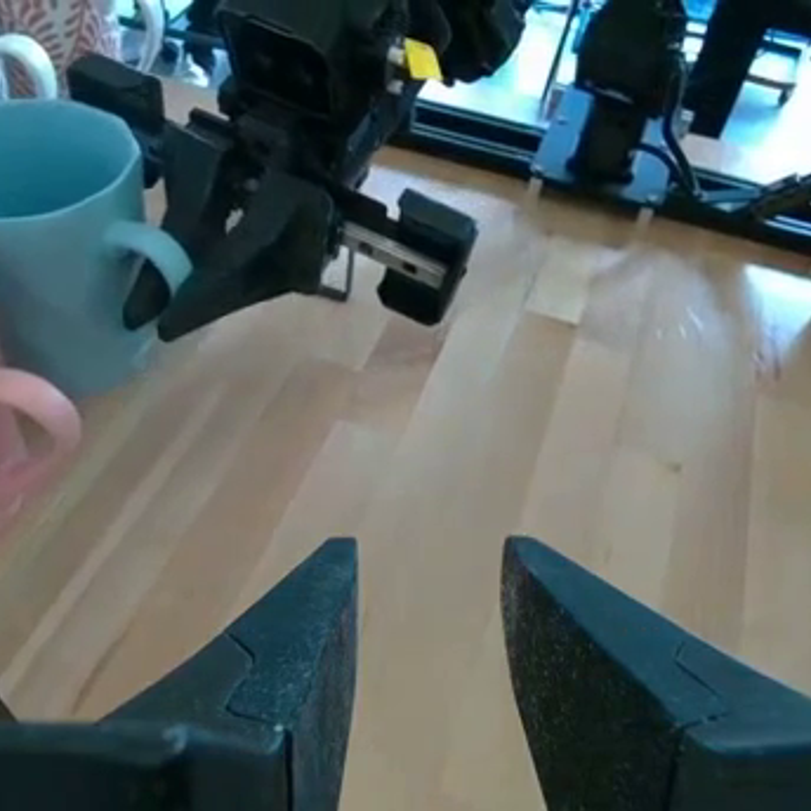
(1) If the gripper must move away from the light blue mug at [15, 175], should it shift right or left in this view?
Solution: Right.
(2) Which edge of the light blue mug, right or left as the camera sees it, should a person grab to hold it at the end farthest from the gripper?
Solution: Left.
